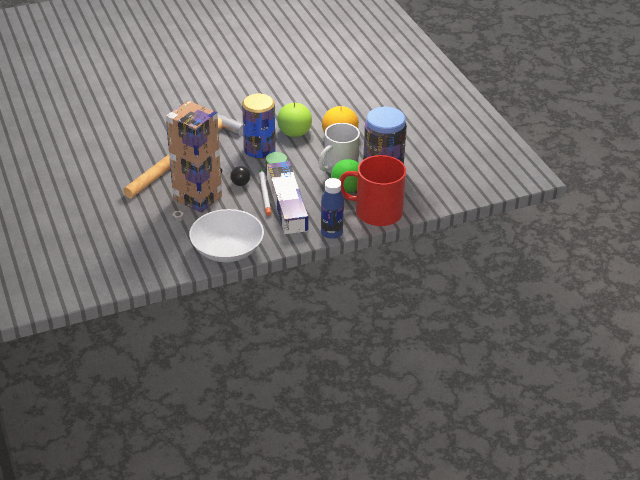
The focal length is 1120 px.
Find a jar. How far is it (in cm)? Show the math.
Pixel: (385, 133)
Edge pixels: (383, 154), (387, 107)
Size in the image = sqrt((387 - 383)^2 + (154 - 107)^2) = 47 px
Physical size ≈ 9.6 cm
Distance = focal length * physical size / size in the image = 1120 * 9.6 / 47 = 228.8 cm
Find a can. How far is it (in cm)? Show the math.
Pixel: (258, 125)
Edge pixels: (258, 94), (259, 158)
Size in the image = sqrt((259 - 258)^2 + (158 - 94)^2) = 64 px
Physical size ≈ 13.2 cm
Distance = focal length * physical size / size in the image = 1120 * 13.2 / 64 = 231.0 cm
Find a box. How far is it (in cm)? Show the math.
Pixel: (287, 197)
Edge pixels: (274, 201), (300, 193)
Size in the image = sqrt((300 - 274)^2 + (201 - 193)^2) = 27 px
Physical size ≈ 5.4 cm
Distance = focal length * physical size / size in the image = 1120 * 5.4 / 27 = 224.0 cm
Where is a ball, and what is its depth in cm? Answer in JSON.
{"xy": [240, 176], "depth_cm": 221.1}
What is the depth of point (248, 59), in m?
2.603
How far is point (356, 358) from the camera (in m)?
3.007
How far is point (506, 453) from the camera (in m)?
2.769
